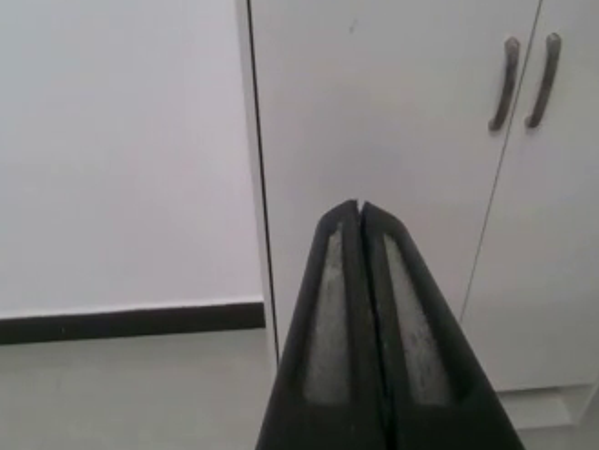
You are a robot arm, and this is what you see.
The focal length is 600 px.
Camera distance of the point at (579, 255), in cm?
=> Around 61.8 cm.
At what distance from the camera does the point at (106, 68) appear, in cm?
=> Estimated at 69.8 cm.
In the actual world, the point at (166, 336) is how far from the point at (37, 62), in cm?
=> roughly 49.2 cm
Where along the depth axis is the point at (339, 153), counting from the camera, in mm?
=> It's roughly 497 mm from the lens.
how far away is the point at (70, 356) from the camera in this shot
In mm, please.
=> Roughly 980 mm from the viewpoint.
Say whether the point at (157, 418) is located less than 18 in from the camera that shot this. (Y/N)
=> N
